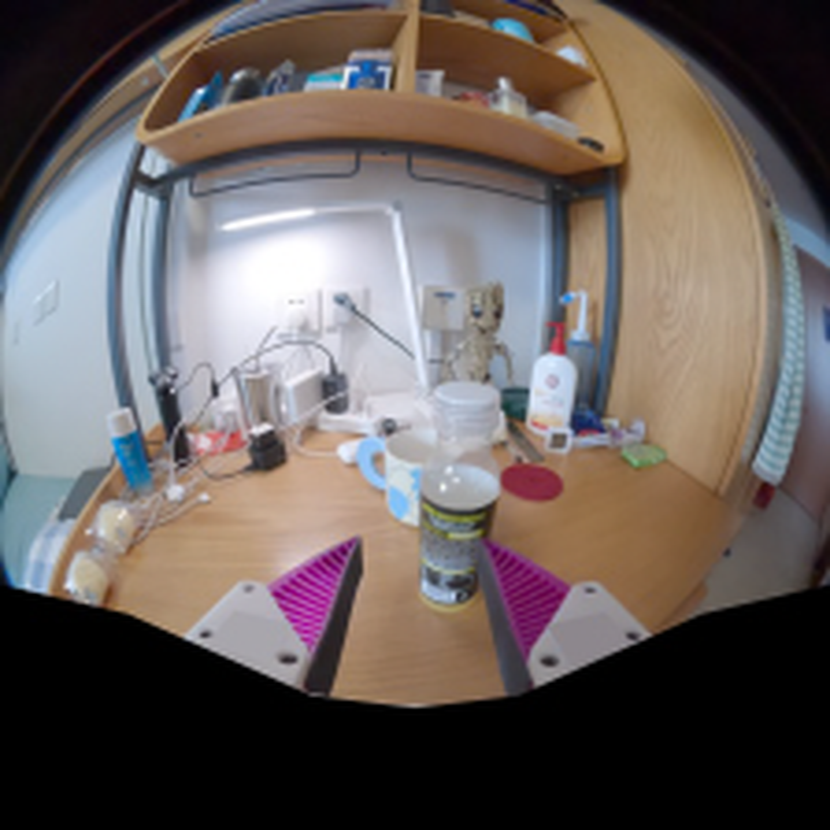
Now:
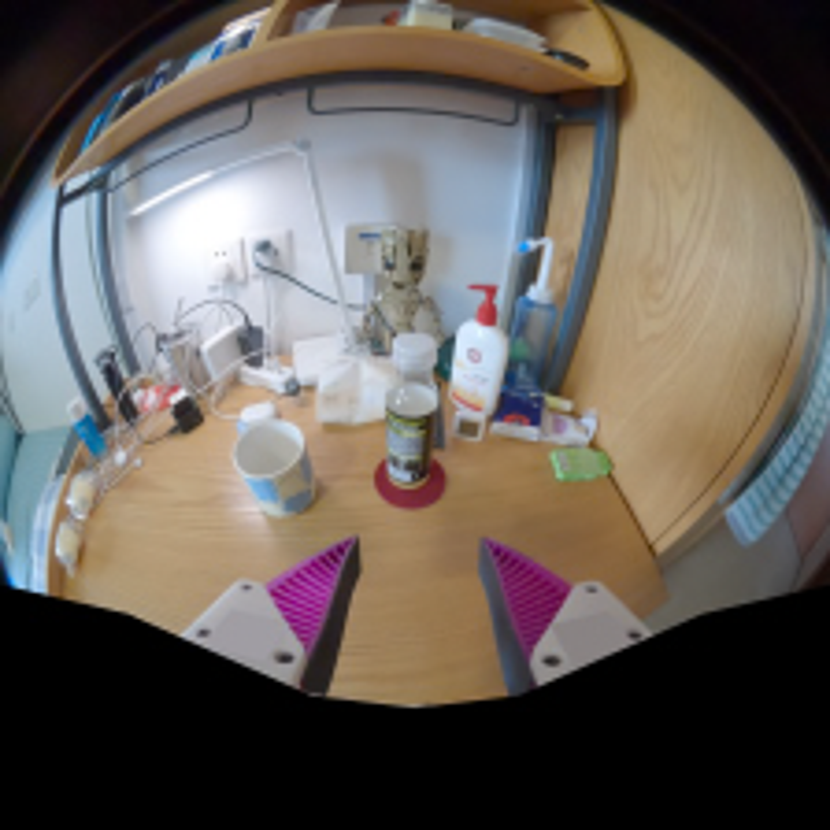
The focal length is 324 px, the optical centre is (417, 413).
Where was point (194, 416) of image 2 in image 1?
[278, 453]
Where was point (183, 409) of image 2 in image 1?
[267, 443]
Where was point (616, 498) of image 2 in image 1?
[677, 471]
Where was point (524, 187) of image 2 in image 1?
[548, 256]
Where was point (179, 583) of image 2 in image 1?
hidden
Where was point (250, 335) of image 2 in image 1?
[335, 378]
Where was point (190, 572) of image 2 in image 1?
hidden
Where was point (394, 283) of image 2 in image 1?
[480, 328]
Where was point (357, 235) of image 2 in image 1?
[433, 294]
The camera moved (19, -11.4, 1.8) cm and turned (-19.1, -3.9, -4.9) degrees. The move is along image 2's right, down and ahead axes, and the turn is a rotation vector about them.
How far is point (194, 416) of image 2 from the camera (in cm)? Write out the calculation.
Same point in image 1: (278, 453)
Lens distortion: too large to triangulate
Depth ≈ 43.1 cm
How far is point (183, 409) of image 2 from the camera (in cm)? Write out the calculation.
Same point in image 1: (267, 443)
Lens distortion: too large to triangulate
Depth ≈ 41.6 cm
